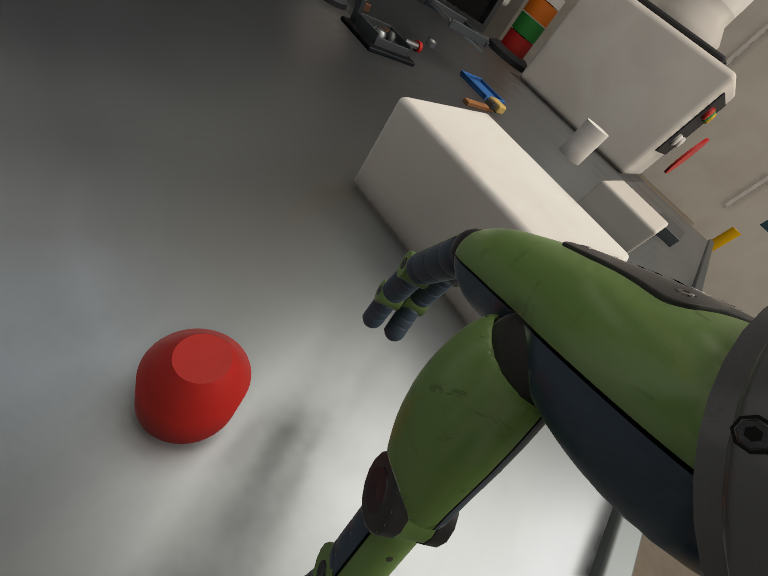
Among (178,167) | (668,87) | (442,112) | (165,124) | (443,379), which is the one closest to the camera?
(443,379)

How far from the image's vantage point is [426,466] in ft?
0.28

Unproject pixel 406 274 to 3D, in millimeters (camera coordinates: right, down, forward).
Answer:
(12, -7, 181)

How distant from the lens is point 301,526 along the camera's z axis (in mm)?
218

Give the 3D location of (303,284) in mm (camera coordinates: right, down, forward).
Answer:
(-76, -3, 332)

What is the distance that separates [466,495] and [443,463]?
1.2 centimetres

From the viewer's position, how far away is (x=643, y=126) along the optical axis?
1668 mm

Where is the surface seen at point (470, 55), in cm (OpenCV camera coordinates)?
(40.1, -107.7, 163.4)

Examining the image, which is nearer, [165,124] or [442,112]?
[165,124]

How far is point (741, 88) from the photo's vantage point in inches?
114.77

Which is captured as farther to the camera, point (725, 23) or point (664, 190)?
point (664, 190)

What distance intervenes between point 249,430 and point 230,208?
0.21m

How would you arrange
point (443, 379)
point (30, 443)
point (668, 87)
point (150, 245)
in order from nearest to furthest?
point (443, 379)
point (30, 443)
point (150, 245)
point (668, 87)

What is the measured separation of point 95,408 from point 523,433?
0.771 feet

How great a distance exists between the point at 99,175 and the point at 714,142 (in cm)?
435.9

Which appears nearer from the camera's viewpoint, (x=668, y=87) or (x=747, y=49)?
(x=668, y=87)

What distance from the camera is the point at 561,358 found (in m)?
0.06

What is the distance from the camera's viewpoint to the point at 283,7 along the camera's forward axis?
0.75 metres

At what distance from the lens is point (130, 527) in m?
0.18

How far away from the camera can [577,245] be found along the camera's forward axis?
9.1 centimetres

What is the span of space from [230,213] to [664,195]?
4.07 metres

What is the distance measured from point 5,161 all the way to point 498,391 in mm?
373

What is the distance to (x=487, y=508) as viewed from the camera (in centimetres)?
29.0
